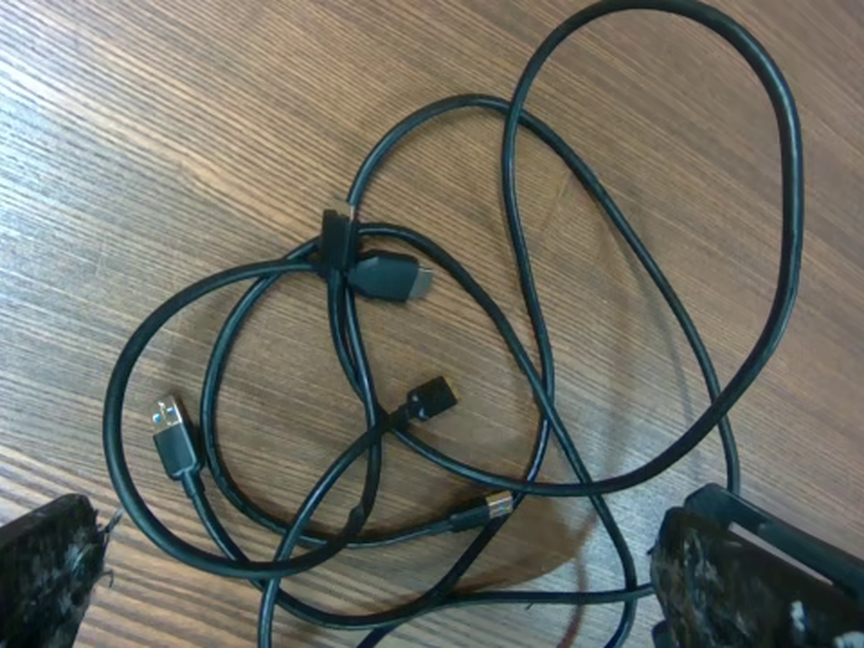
Q: Relative to my fingertips, how far to the side is the black plug @ 389,278 (centimetres)? Reply in plain English.
A: Just about 0.3 centimetres to the right.
Q: Estimate how much forward motion is left before the fingertips draw even with the black plug @ 389,278. Use centimetres. Reply in plain English.
A: About 16.3 centimetres along the axis.
